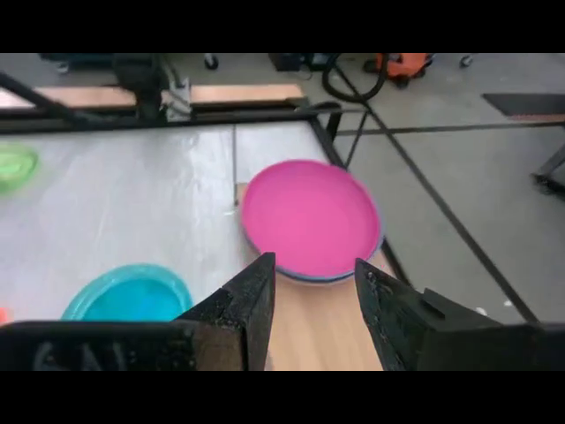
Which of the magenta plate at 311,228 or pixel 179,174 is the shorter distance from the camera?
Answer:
magenta plate at 311,228
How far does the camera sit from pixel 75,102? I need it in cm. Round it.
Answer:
63
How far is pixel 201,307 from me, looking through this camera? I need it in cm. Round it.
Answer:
6
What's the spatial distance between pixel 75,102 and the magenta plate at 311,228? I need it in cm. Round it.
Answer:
61
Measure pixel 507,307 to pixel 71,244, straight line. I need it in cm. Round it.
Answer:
173
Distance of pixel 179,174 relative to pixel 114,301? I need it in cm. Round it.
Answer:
25
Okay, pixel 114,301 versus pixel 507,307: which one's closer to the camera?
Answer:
pixel 114,301
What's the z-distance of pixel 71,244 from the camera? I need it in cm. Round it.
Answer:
42
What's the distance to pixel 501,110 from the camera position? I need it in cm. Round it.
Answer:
260
